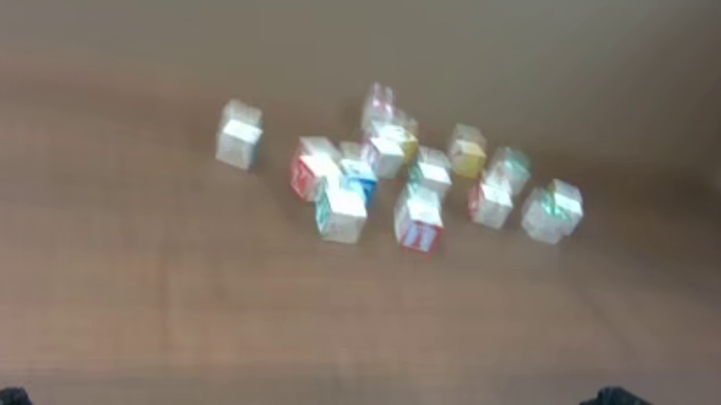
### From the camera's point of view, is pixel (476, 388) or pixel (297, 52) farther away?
pixel (297, 52)

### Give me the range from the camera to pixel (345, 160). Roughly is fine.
489 millimeters

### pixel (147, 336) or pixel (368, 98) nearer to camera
pixel (147, 336)

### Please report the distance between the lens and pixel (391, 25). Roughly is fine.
656 millimeters

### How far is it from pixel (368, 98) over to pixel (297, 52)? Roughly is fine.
95 millimeters

